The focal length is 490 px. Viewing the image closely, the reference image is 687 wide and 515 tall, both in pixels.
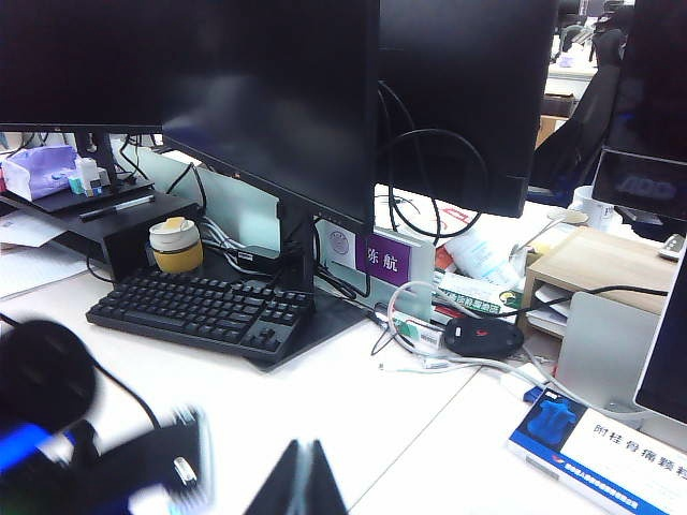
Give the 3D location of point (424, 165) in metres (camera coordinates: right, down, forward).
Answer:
(0.120, -0.144, 0.779)

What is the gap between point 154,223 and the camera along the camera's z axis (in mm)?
931

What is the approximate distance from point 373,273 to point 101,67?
2.070ft

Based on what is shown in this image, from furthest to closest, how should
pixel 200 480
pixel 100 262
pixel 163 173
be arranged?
pixel 163 173, pixel 100 262, pixel 200 480

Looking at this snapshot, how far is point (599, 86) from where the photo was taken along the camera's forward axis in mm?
2064

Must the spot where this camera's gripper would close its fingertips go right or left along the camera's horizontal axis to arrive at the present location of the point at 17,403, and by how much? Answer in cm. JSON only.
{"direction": "left", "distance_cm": 13.3}

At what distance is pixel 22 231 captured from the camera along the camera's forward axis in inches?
39.53

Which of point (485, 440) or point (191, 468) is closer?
point (191, 468)

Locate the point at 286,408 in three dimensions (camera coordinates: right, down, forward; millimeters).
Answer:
(-85, 204, 653)

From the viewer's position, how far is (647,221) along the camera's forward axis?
4.016ft

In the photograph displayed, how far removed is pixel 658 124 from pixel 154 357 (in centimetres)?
77.7

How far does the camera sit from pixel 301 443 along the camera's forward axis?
0.602m

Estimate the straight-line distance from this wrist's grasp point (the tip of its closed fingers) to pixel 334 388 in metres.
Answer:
0.606

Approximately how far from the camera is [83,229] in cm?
89.1

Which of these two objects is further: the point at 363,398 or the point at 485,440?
the point at 363,398

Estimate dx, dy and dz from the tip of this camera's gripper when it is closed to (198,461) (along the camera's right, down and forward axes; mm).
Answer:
(-78, 82, 187)

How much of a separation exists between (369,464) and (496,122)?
47.6cm

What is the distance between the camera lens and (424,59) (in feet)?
2.293

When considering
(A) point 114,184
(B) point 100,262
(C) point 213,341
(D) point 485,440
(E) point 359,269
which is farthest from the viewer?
(A) point 114,184

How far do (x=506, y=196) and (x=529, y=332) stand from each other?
0.683 ft

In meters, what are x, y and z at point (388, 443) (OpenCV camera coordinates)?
(0.047, 0.230, 0.598)

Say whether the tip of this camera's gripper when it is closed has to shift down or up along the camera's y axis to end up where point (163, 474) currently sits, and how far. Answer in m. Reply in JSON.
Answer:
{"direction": "down", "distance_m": 0.089}

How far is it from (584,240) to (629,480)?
14.94 inches

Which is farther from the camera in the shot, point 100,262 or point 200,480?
point 100,262

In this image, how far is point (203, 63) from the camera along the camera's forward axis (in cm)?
70.1

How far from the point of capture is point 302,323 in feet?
2.521

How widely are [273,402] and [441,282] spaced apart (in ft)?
1.062
